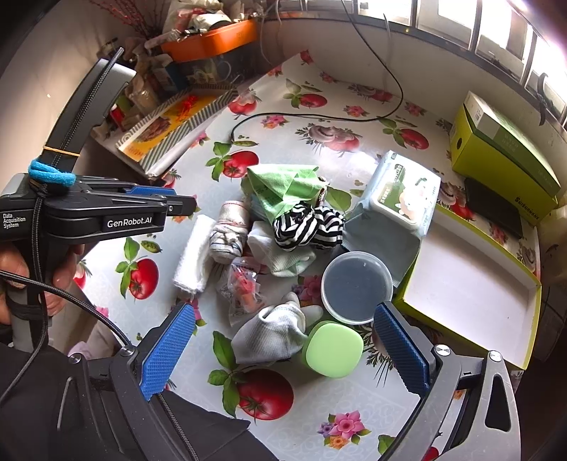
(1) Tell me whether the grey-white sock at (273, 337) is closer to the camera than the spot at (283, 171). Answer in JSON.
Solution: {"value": true}
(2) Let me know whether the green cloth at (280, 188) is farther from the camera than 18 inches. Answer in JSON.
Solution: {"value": false}
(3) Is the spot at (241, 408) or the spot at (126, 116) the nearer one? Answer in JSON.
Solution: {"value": "spot at (241, 408)"}
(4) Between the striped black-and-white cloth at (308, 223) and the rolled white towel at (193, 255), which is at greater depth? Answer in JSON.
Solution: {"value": "rolled white towel"}
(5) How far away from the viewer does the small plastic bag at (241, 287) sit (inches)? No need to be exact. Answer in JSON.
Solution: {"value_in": 9}
